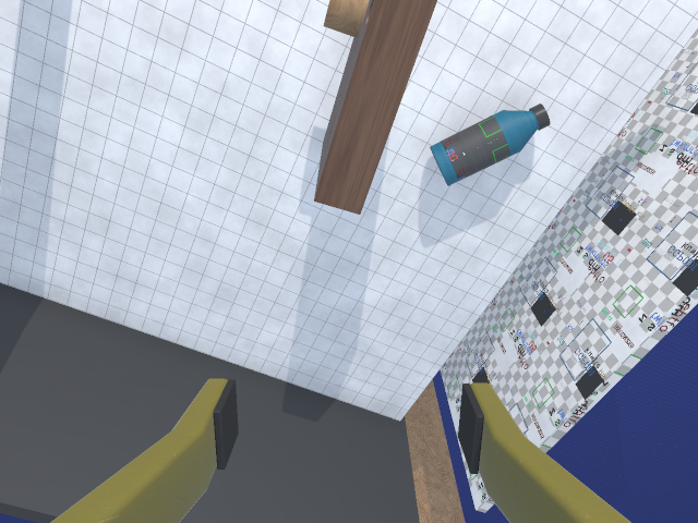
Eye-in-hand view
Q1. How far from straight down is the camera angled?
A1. 29 degrees

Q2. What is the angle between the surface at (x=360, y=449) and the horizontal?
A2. 90 degrees

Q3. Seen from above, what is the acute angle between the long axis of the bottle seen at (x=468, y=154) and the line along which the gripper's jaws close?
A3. 29 degrees

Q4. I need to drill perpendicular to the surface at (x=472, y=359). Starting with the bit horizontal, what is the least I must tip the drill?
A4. 0 degrees

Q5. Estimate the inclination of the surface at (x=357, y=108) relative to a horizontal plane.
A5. 0 degrees

